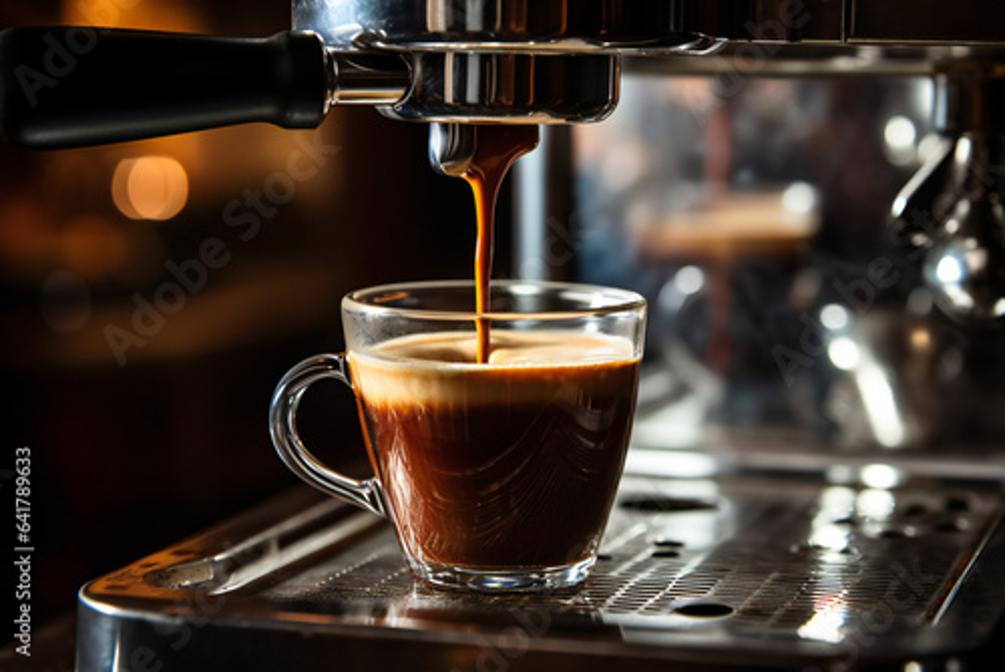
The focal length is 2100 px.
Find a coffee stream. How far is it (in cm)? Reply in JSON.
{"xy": [485, 206], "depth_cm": 47.5}
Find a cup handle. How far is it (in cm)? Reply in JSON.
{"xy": [300, 449], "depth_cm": 49.4}
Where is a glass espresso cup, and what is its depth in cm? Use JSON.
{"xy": [481, 423], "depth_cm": 46.4}
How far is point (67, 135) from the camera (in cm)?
39.9
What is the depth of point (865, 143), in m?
0.628
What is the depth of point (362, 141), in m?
0.664
